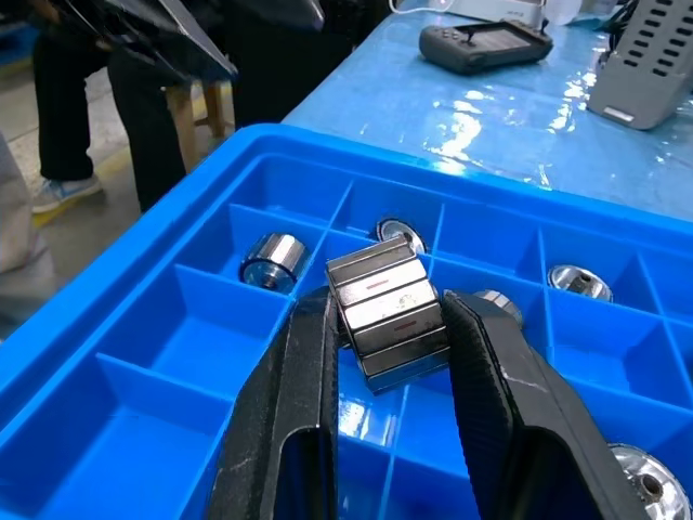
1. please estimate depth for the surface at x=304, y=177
It's about 0.231 meters away.
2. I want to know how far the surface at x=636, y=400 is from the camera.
0.152 meters, roughly.
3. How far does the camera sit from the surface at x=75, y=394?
0.133 meters or so.
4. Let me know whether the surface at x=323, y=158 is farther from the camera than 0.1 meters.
yep
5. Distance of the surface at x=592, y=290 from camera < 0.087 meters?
nope
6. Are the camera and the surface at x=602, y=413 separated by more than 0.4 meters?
nope
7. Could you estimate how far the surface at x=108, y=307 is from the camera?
Looks like 0.148 meters.
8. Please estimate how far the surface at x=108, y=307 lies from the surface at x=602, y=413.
~0.185 meters
